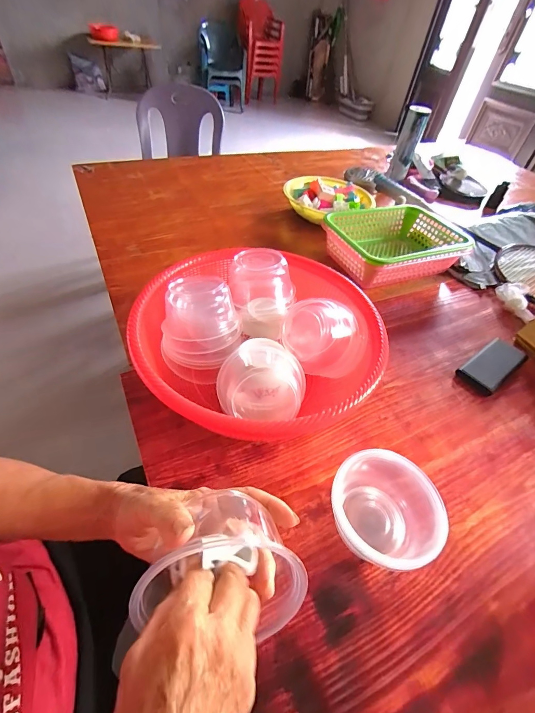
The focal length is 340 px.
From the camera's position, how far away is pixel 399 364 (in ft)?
1.974

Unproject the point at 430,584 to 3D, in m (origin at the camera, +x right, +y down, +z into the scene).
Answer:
(0.177, 0.248, 0.390)

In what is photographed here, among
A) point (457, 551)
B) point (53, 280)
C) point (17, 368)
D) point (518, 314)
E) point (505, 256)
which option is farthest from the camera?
point (53, 280)

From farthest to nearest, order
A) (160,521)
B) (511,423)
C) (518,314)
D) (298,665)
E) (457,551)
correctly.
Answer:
(518,314)
(511,423)
(457,551)
(298,665)
(160,521)

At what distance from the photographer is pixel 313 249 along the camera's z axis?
2.814 feet

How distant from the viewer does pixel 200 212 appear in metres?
0.920

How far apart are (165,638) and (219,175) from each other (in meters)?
1.213

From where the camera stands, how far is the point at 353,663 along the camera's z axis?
340mm

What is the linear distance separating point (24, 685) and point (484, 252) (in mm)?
1107

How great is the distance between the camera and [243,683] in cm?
21.5

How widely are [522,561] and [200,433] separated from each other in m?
0.415

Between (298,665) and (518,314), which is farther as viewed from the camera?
(518,314)

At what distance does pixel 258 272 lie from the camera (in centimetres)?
51.6

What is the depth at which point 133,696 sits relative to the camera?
0.618ft

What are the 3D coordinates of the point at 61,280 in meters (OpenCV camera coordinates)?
(-0.904, -0.340, 1.439)

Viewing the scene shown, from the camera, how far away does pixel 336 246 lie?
2.539 ft

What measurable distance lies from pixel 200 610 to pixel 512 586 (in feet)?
1.234

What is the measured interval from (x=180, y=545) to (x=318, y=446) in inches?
11.58

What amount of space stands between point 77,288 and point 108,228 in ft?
2.524

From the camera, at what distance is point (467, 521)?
438 mm

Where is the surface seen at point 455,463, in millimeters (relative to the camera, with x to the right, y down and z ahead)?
(262, 146, 488)

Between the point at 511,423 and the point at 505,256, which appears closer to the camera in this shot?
the point at 511,423

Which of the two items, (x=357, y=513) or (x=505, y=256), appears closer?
(x=357, y=513)
